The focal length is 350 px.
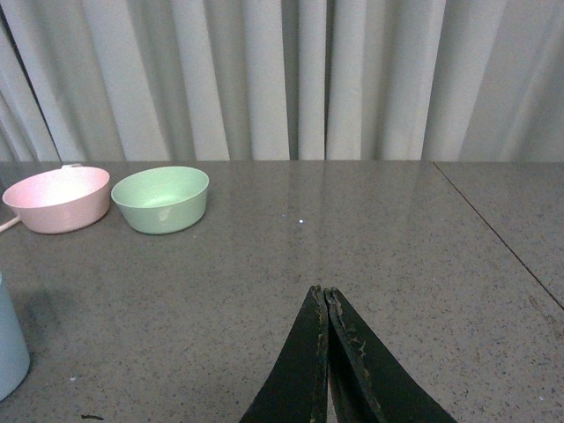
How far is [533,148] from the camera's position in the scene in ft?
2.11

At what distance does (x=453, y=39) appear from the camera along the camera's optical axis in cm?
53.7

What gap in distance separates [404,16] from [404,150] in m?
0.21

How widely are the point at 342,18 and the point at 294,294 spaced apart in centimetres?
41.6

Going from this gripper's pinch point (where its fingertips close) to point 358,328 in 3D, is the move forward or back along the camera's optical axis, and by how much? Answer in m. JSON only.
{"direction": "back", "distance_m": 0.022}

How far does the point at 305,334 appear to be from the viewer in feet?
0.25

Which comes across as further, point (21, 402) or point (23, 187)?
point (23, 187)

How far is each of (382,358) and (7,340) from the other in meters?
0.27

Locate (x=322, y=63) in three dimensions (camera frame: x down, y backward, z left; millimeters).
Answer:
(-241, -555, -64)

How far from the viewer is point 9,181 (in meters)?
0.57

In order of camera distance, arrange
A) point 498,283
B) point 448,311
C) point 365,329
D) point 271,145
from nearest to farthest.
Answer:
point 365,329
point 448,311
point 498,283
point 271,145

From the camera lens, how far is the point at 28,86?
57.9cm

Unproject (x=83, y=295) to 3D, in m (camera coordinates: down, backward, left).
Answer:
(0.077, -0.336, 0.192)

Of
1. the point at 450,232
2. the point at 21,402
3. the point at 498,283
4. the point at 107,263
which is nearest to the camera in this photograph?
the point at 21,402

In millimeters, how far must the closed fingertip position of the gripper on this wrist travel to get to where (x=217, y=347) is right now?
209

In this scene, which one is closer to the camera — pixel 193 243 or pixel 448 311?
pixel 448 311

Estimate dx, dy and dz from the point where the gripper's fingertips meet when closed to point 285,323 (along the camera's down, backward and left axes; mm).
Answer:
(71, -203, 5)

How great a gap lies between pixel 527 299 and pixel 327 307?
1.076 feet

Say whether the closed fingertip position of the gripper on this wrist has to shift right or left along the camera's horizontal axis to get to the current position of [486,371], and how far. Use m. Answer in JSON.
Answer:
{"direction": "right", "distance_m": 0.145}

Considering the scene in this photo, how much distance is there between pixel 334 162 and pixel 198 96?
255 mm

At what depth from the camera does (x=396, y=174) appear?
573 millimetres

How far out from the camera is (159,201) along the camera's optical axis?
0.49 m

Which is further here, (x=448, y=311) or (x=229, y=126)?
(x=229, y=126)

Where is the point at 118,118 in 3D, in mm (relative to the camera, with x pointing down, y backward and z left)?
(-168, -604, 283)

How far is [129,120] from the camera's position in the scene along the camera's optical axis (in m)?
0.60

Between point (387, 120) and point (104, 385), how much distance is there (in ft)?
1.81

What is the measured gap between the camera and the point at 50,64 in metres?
0.57
